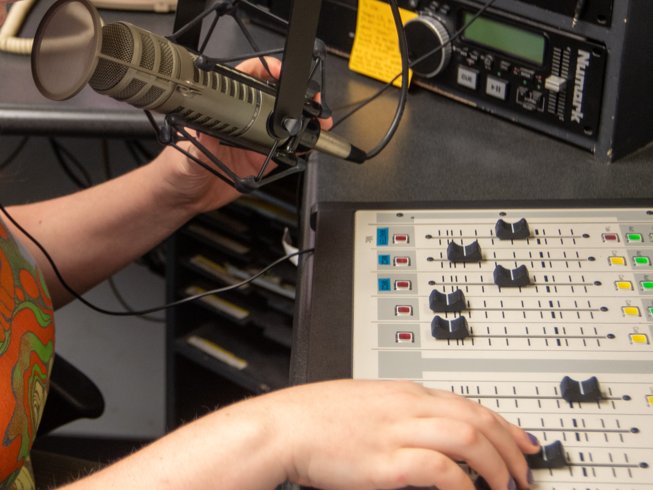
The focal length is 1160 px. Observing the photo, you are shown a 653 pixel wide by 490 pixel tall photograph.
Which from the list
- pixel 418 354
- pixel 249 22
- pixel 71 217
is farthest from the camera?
pixel 249 22

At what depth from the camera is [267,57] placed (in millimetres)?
1181

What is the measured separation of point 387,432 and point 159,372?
4.62ft

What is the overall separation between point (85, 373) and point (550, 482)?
131 cm

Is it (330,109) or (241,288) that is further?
(241,288)

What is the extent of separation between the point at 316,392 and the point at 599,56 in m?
0.50

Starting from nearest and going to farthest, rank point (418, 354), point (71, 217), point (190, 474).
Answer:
1. point (190, 474)
2. point (418, 354)
3. point (71, 217)

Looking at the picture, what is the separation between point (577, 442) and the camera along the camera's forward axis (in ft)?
2.56

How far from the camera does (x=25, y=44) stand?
4.54 ft

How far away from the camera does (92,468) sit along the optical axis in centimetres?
116

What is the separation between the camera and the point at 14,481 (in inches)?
36.7

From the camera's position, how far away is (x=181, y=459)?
71cm

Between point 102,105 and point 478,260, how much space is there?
0.51m

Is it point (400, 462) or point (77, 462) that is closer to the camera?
point (400, 462)

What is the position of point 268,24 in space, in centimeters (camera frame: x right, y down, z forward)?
(-7, -26, 135)

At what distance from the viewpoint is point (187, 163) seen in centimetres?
110

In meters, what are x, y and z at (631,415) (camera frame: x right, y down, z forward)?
(0.20, 0.11, 0.80)

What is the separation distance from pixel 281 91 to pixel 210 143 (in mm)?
254

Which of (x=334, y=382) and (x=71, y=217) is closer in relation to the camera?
(x=334, y=382)

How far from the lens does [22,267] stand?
0.99m

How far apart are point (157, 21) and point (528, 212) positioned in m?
0.63

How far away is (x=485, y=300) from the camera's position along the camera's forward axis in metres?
0.90

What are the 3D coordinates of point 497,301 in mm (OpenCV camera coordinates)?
(127, 42, 902)
